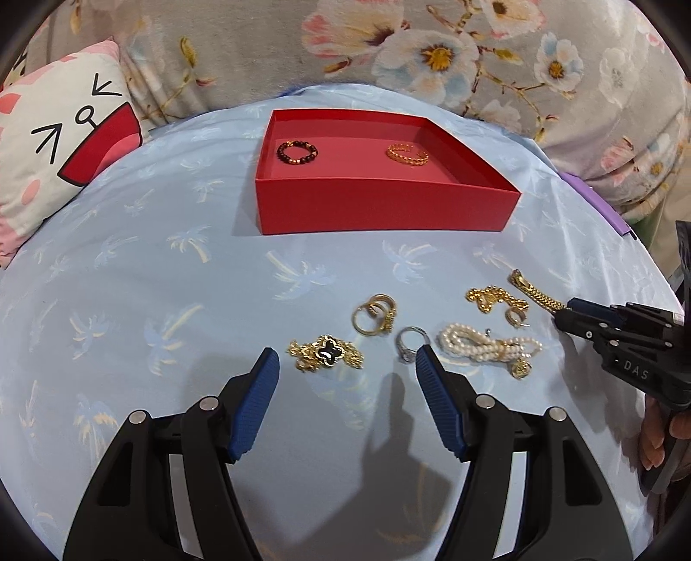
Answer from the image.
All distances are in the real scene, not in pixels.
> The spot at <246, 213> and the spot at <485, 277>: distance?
21.1 cm.
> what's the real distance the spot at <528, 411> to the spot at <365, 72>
56.0 cm.
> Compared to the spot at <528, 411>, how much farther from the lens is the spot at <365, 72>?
27.9 cm.
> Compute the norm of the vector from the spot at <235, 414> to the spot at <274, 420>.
4.8 cm.
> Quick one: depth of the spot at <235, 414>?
7.0 cm.
